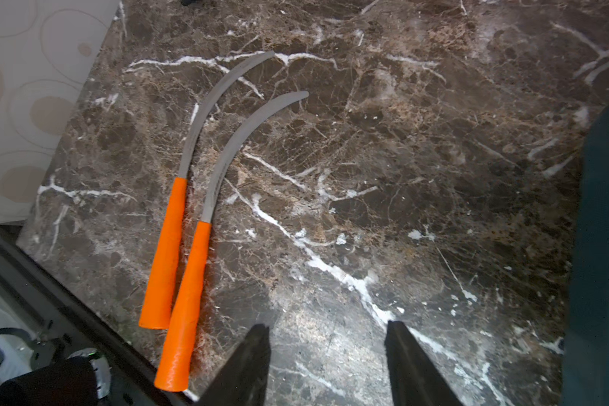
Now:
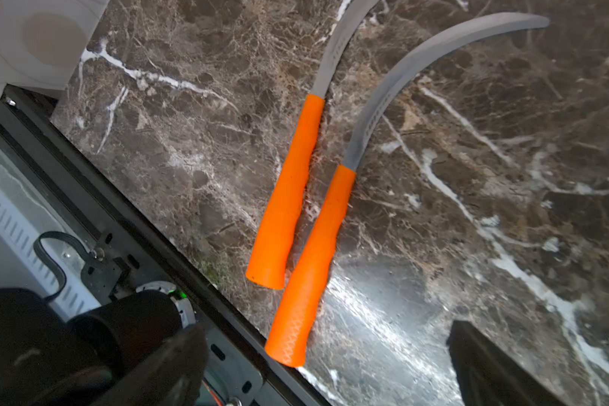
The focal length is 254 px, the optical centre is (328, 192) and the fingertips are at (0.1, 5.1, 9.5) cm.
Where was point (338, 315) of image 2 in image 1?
[214, 340]
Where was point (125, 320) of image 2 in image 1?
[39, 382]
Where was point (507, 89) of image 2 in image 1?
[294, 140]
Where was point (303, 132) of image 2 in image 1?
[174, 203]
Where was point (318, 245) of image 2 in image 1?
[189, 285]
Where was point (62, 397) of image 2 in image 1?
out of view
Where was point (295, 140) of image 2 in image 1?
[168, 211]
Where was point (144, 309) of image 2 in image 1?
[58, 371]
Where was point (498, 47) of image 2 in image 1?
[284, 116]
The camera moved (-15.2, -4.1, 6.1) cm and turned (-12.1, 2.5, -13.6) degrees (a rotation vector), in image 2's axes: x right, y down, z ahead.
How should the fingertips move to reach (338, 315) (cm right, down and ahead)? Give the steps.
In image 1: (214, 340)
Lens distortion: small
With the camera's turn undone = (214, 340) rotated by (12.1, -2.5, 13.6) degrees = (187, 249)
Parallax in x = 187 − 338 = -151 px
Pixels from centre = 187 − 328 = -141 px
Depth = (focal length × move right − pixels from centre × move ahead) ÷ parallax = (254 × (-15.2) − (-141) × 6.1) ÷ (-151) = (-3860.8 − (-860.1)) ÷ (-151) = -3000.7 ÷ (-151) = 19.9 cm
Right of the camera ≈ 0.8 cm
Down from the camera ≈ 9.0 cm
Offset = (right, down, depth) − fingertips = (0.8, 9.0, 19.9) − (0.1, 5.1, 9.5) = (0.7, 3.9, 10.4) cm
Between the fingers? no
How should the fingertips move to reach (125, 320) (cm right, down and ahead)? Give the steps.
In image 1: (39, 382)
Lens distortion: small
With the camera's turn undone = (39, 382) rotated by (12.1, -2.5, 13.6) degrees = (14, 249)
Parallax in x = 14 − 125 = -111 px
Pixels from centre = 14 − 328 = -314 px
Depth = (focal length × move right − pixels from centre × move ahead) ÷ parallax = (254 × (-15.2) − (-314) × 6.1) ÷ (-111) = (-3860.8 − (-1915.4)) ÷ (-111) = -1945.4 ÷ (-111) = 17.5 cm
Right of the camera ≈ -14.1 cm
Down from the camera ≈ 8.3 cm
Offset = (right, down, depth) − fingertips = (-14.1, 8.3, 17.5) − (0.1, 5.1, 9.5) = (-14.2, 3.2, 8.0) cm
Between the fingers? no
